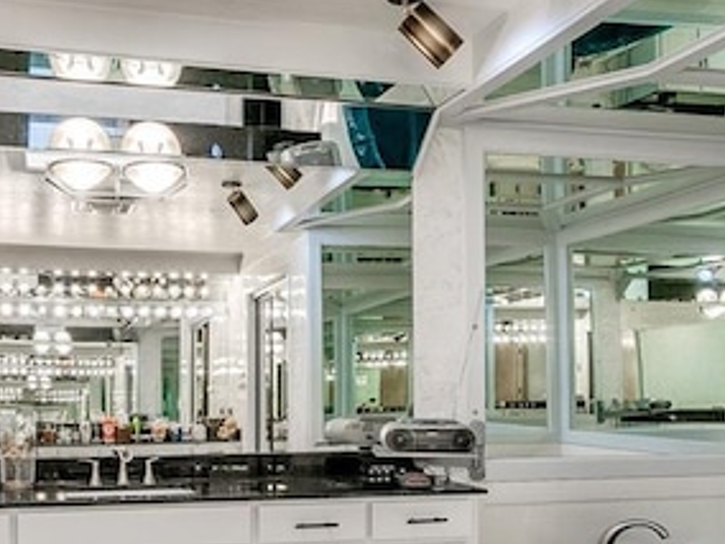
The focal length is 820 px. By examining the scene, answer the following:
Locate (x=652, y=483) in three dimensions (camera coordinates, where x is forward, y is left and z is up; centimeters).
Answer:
(403, -135, -102)

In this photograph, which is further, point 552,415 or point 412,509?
point 552,415

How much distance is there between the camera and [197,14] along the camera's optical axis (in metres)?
3.24

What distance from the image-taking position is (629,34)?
344cm

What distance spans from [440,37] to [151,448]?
6.49 ft

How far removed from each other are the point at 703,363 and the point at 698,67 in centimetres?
175

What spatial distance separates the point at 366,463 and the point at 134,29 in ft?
6.74

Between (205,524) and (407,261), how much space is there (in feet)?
5.36

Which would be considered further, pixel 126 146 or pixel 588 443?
pixel 588 443

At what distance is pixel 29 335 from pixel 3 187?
620 mm

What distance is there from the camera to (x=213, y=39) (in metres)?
3.29

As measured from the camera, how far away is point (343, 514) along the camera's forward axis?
308 cm

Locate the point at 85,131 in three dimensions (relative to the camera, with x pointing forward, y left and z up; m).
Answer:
(3.28, 1.11, 0.55)

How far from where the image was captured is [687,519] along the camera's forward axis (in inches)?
159

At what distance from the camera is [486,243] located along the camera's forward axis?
405 cm

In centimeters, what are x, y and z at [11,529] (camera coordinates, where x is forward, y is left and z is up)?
(261, 121, -89)

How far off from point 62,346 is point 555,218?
2512 mm

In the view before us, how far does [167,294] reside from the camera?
11.8ft

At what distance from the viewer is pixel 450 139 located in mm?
3979

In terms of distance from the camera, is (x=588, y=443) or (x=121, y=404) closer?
(x=121, y=404)

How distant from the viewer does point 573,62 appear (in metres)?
3.60
